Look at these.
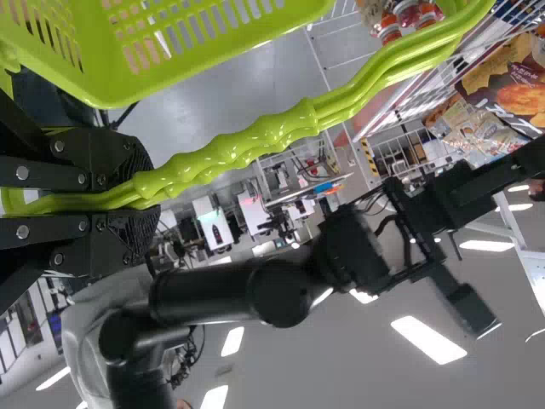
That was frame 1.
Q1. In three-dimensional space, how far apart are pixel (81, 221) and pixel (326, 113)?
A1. About 4.9 inches, straight-line.

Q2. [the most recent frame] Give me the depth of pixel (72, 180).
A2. It's roughly 6.0 inches from the lens.

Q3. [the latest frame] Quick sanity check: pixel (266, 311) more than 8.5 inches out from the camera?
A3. Yes.

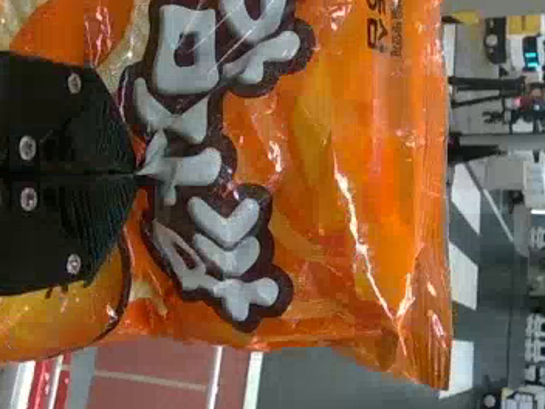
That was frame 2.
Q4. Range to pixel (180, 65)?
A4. Somewhere near 6.8 inches.

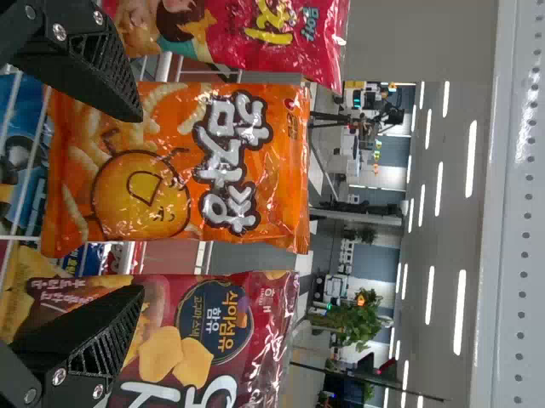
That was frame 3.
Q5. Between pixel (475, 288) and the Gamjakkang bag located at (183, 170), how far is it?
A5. Roughly 10.2 inches.

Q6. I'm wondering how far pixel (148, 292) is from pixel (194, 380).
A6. ~3.2 inches

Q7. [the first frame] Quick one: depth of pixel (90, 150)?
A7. It's 6.4 inches away.

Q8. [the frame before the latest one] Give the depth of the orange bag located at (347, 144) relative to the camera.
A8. The orange bag located at (347, 144) sits about 6.6 inches away.

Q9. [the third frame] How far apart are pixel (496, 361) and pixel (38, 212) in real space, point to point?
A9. Estimated: 16.8 inches.

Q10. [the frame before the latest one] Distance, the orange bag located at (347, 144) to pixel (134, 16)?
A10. Estimated: 2.8 inches.

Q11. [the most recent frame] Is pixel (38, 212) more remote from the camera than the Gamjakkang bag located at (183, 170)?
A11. Yes.

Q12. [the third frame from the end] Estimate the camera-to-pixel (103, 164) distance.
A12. Roughly 6.6 inches from the viewpoint.

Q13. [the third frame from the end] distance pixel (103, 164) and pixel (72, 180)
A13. They're about 0.8 inches apart.

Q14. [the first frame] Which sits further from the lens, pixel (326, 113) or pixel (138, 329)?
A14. pixel (138, 329)

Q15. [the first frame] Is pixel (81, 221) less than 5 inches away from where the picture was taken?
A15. No.

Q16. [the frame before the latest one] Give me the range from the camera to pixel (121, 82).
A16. It's roughly 6.9 inches from the lens.

